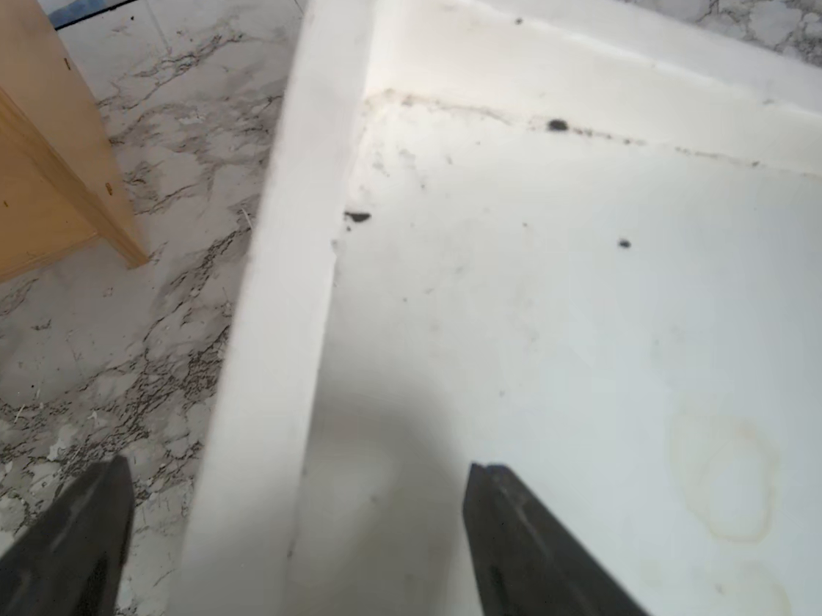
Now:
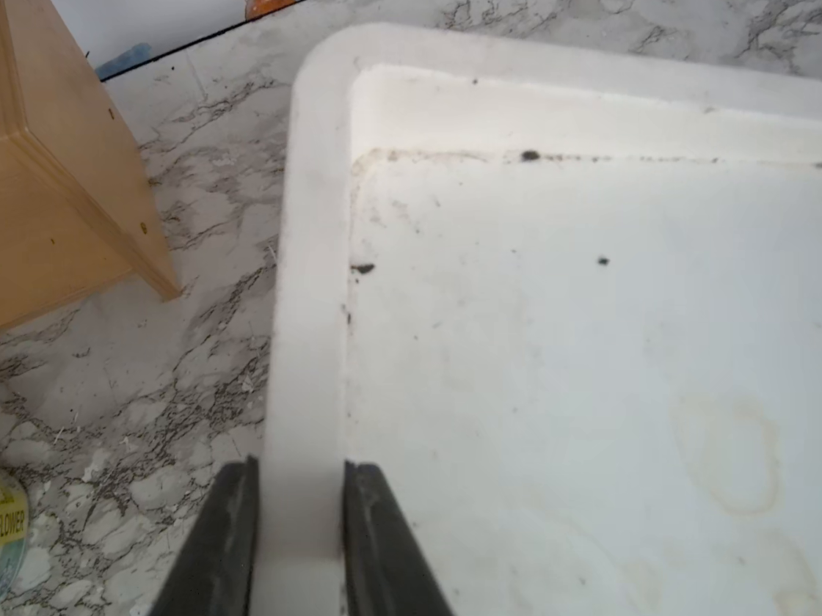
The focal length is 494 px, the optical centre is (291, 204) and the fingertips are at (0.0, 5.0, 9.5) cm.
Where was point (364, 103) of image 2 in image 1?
[388, 25]
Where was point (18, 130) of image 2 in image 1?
out of view
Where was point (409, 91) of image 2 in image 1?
[441, 21]
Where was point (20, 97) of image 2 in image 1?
out of view
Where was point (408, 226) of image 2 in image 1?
[413, 179]
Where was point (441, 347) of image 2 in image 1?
[431, 314]
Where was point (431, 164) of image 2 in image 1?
[448, 117]
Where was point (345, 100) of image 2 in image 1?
[369, 14]
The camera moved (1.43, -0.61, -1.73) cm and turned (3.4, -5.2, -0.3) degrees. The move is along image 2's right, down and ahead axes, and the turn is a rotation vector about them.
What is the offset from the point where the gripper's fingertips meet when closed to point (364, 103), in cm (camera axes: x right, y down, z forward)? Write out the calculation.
In image 1: (388, 25)
Lens distortion: small
With the camera's turn undone = (388, 25) rotated by (-3.4, 5.2, 0.3) degrees = (434, 55)
Disparity in x = 434 − 364 = 70 px
Pixels from centre = 434 − 291 = 143 px
Depth = (focal length × move right − pixels from centre × move ahead) / disparity = (494 × 1.43 − 143 × (-1.73)) / 70 = (706.42 − (-247.39)) / 70 = 953.81 / 70 = 13.6 cm
Right of the camera ≈ 2.0 cm
Down from the camera ≈ -2.6 cm
From the fingertips = (right, down, depth) − fingertips = (2.0, -2.6, 13.6) − (0.0, 5.0, 9.5) = (2.0, -7.6, 4.1) cm
Between the fingers? no
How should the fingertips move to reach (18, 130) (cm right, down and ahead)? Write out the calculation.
In image 1: out of view, so can't triangulate
Estimated depth ≈ 18.0 cm
Right of the camera ≈ -10.0 cm
Down from the camera ≈ -2.5 cm
From the fingertips = (right, down, depth) − fingertips = (-10.0, -2.5, 18.0) − (0.0, 5.0, 9.5) = (-10.0, -7.5, 8.5) cm
Between the fingers? no
